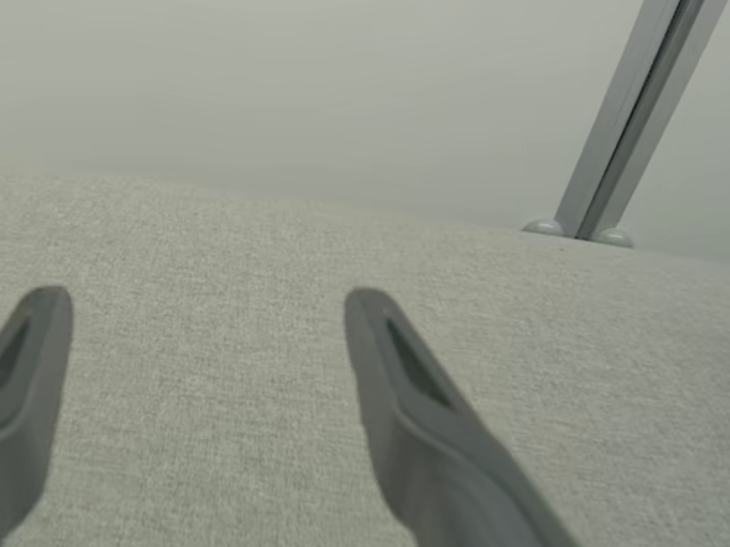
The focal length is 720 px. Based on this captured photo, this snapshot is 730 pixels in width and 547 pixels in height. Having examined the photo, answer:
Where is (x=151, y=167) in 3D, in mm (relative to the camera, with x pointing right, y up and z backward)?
(-217, 110, -710)

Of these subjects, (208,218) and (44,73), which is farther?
(44,73)

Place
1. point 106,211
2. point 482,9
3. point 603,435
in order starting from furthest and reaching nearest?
point 482,9
point 106,211
point 603,435

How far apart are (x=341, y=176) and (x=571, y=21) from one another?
243mm

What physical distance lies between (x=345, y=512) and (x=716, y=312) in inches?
10.07

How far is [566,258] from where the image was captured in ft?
1.399

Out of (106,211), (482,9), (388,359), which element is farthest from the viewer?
(482,9)

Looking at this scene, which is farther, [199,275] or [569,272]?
[569,272]

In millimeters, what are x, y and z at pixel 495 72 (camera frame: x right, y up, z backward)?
(115, 183, -678)

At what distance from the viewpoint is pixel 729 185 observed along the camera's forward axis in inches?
29.84

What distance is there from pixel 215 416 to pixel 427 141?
50.7 centimetres

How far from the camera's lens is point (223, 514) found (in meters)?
0.217

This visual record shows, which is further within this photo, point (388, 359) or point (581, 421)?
point (581, 421)

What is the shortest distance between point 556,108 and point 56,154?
490 mm

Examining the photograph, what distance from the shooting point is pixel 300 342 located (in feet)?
0.968

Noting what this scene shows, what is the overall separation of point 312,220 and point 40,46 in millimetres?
411

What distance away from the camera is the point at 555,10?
2.141 ft

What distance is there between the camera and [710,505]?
0.875 feet

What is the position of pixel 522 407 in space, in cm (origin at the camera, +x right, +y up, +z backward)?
(5.8, -5.1, -28.9)

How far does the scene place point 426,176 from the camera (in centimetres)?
73.0

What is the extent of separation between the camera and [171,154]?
706 mm

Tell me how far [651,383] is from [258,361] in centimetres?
16.3

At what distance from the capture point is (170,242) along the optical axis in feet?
1.143
